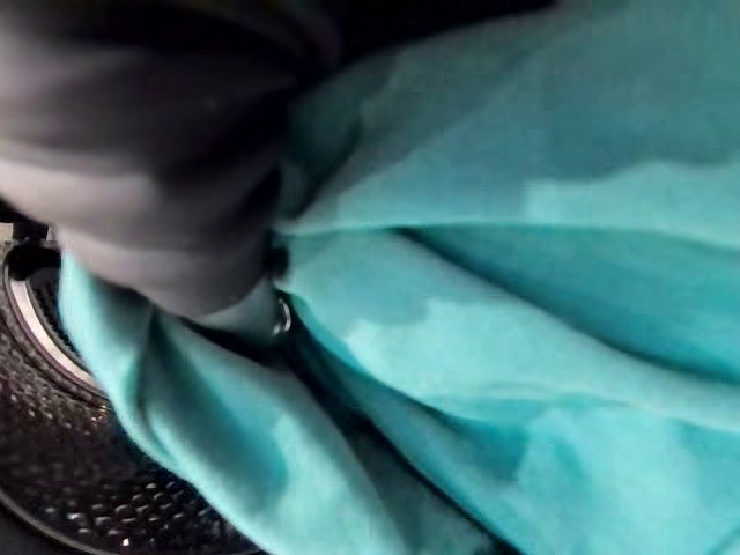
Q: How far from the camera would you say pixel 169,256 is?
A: About 8.1 cm
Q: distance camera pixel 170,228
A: About 7.5 cm
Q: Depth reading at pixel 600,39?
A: About 7.2 cm
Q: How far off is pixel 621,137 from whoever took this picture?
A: About 7.3 cm
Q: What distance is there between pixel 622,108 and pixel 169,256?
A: About 10.0 cm
